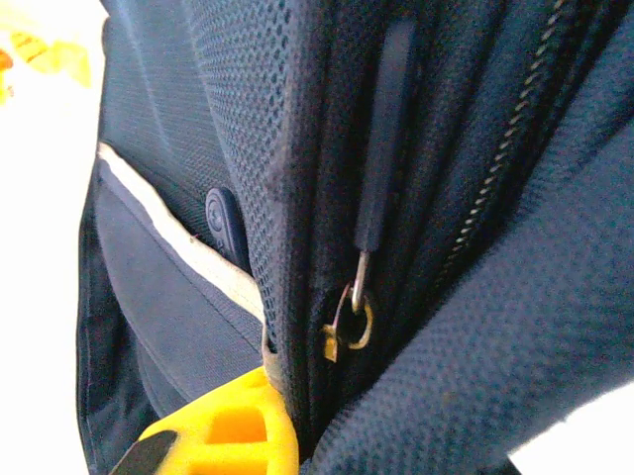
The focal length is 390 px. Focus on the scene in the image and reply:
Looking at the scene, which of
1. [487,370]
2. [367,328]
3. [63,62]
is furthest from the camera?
[63,62]

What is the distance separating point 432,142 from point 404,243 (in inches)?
0.70

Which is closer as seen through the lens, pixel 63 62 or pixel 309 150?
pixel 309 150

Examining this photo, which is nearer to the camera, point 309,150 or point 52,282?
point 309,150

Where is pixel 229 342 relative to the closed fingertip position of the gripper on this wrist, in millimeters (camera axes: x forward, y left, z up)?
(41, 31, 1)

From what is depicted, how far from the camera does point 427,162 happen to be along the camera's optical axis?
0.213 feet

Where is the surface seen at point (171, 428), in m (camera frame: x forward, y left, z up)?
(0.064, 0.024, -0.031)

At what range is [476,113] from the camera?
6.3cm

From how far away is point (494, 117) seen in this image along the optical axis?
63 mm

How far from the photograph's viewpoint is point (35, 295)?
1.910 ft

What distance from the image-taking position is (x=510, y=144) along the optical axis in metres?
0.064

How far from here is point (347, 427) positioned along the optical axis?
0.063 m

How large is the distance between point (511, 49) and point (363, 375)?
2.43 inches

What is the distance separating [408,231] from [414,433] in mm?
32

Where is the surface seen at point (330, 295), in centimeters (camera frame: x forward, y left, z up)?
(7.1, -0.2, -1.0)

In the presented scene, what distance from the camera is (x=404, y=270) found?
0.232 feet

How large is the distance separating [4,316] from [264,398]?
2.149 feet

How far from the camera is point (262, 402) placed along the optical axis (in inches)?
2.87

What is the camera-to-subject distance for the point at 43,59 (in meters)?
0.450

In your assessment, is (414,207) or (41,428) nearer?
(414,207)

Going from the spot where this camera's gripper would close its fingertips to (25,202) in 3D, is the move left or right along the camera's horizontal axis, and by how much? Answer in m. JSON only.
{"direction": "left", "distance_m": 0.451}

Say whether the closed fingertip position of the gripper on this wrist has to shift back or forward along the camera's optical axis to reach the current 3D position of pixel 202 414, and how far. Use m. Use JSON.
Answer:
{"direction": "back", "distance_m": 0.024}

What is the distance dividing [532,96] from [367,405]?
0.056 meters

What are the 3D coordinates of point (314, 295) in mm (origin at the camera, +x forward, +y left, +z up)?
(70, 0, -10)

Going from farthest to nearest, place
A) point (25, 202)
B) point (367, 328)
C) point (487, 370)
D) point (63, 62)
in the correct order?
point (25, 202)
point (63, 62)
point (367, 328)
point (487, 370)

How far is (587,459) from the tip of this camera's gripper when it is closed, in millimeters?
101
